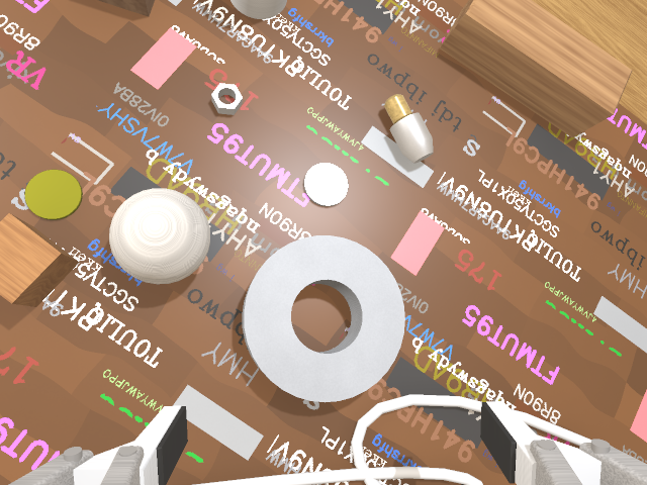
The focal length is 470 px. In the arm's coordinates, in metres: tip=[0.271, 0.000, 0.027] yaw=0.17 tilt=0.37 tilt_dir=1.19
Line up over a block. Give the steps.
Block: pixel (29, 263)
Spot straight below the gripper: (306, 399)
Offset right in the image: about -0.111 m
Offset up in the image: about 0.058 m
Image right, in the arm's axes = (cos(yaw), sin(yaw)) = (cos(0.17), sin(0.17)) = (0.986, 0.169)
Image up, in the arm's axes = (-sin(yaw), cos(yaw)) = (-0.169, 0.986)
Move = offset right * image right + offset up * image up = -0.111 * (0.986, 0.169) + 0.058 * (-0.169, 0.986) = (-0.119, 0.038) m
Target = tip + move = (0.271, 0.000) + (-0.119, 0.038) = (0.152, 0.038) m
Distance to move = sqrt((-0.119)^2 + 0.038^2) = 0.125 m
Lined up before the move (within 0.02 m)? 0.125 >= 0.02, so no
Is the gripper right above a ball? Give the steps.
Ball: pixel (160, 235)
Spot straight below the gripper: (306, 399)
Offset right in the image: about -0.062 m
Offset up in the image: about 0.068 m
Image right, in the arm's axes = (cos(yaw), sin(yaw)) = (cos(0.17), sin(0.17)) = (0.986, 0.169)
Image up, in the arm's axes = (-sin(yaw), cos(yaw)) = (-0.169, 0.986)
Move = offset right * image right + offset up * image up = -0.062 * (0.986, 0.169) + 0.068 * (-0.169, 0.986) = (-0.073, 0.057) m
Target = tip + move = (0.271, 0.000) + (-0.073, 0.057) = (0.198, 0.057) m
Distance to move = sqrt((-0.073)^2 + 0.057^2) = 0.093 m
Lined up (within 0.02 m)? 0.093 >= 0.02, so no
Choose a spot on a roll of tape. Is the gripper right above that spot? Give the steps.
Roll of tape: pixel (362, 338)
Spot straight below the gripper: (306, 399)
Offset right in the image: about 0.022 m
Offset up in the image: about 0.028 m
Image right, in the arm's axes = (cos(yaw), sin(yaw)) = (cos(0.17), sin(0.17)) = (0.986, 0.169)
Image up, in the arm's axes = (-sin(yaw), cos(yaw)) = (-0.169, 0.986)
Move = offset right * image right + offset up * image up = 0.022 * (0.986, 0.169) + 0.028 * (-0.169, 0.986) = (0.017, 0.031) m
Target = tip + move = (0.271, 0.000) + (0.017, 0.031) = (0.288, 0.031) m
Distance to move = sqrt(0.017^2 + 0.031^2) = 0.035 m
Lined up (within 0.02 m)? 0.035 >= 0.02, so no
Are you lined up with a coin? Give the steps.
Coin: pixel (326, 184)
Spot straight below the gripper: (306, 399)
Offset right in the image: about 0.011 m
Offset up in the image: about 0.103 m
Image right, in the arm's axes = (cos(yaw), sin(yaw)) = (cos(0.17), sin(0.17)) = (0.986, 0.169)
Image up, in the arm's axes = (-sin(yaw), cos(yaw)) = (-0.169, 0.986)
Move = offset right * image right + offset up * image up = 0.011 * (0.986, 0.169) + 0.103 * (-0.169, 0.986) = (-0.007, 0.103) m
Target = tip + move = (0.271, 0.000) + (-0.007, 0.103) = (0.264, 0.103) m
Distance to move = sqrt((-0.007)^2 + 0.103^2) = 0.103 m
Lined up (within 0.02 m)? 0.103 >= 0.02, so no
